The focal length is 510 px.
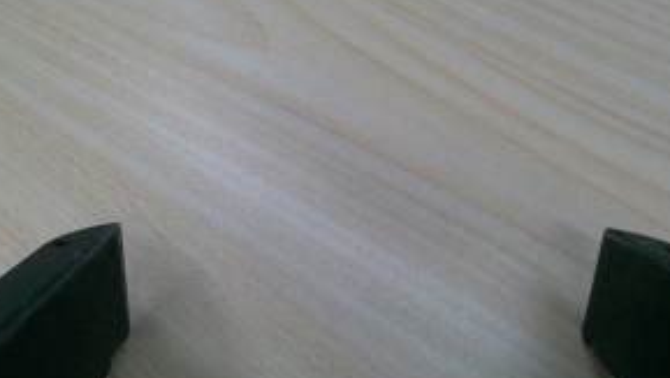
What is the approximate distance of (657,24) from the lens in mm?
145

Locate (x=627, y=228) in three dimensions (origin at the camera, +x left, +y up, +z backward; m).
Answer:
(-0.064, -0.009, -0.113)

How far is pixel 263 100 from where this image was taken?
126 millimetres

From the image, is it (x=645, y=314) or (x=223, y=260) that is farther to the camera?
(x=223, y=260)

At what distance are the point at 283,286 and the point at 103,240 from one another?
3.9 cm

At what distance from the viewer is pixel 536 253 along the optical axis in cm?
10.9

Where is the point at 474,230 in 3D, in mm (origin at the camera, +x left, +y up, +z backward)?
(-30, -9, -111)

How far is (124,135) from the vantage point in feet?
0.390

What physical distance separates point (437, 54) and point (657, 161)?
0.058 m

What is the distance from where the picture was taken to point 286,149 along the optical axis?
0.391 ft

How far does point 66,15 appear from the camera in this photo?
13.8 centimetres

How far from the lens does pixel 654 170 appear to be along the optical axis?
12.1cm

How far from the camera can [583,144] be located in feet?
0.406

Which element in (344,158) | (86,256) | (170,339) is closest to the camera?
(86,256)

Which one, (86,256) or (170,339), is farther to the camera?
(170,339)

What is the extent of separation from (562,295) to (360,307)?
0.041 metres

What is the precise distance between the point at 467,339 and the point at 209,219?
0.059 meters

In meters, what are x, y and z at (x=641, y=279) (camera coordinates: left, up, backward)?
(-0.044, -0.013, -0.075)

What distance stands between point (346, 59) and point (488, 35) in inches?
1.56

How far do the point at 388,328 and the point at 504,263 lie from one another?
1.13 inches

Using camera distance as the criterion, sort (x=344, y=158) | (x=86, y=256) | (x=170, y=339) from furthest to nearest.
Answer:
(x=344, y=158) > (x=170, y=339) > (x=86, y=256)

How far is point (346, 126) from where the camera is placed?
4.85 inches

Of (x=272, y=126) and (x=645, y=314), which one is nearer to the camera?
(x=645, y=314)
